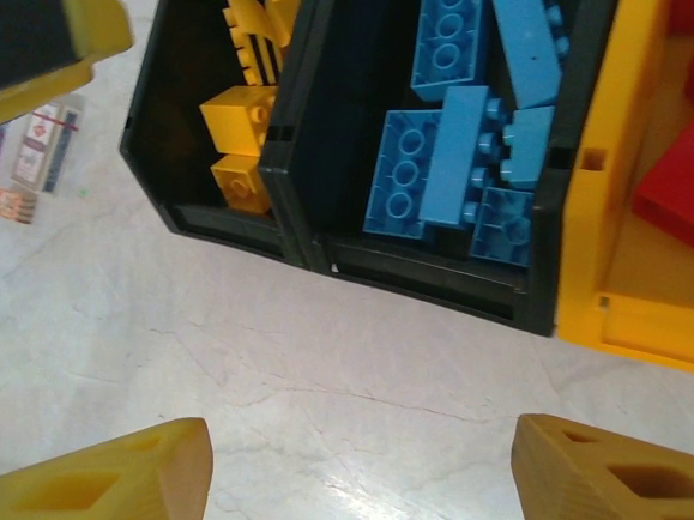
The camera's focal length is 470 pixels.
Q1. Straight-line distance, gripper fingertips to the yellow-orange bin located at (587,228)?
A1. about 9.3 centimeters

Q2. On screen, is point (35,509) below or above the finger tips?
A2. below

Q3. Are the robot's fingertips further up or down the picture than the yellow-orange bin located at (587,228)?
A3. down

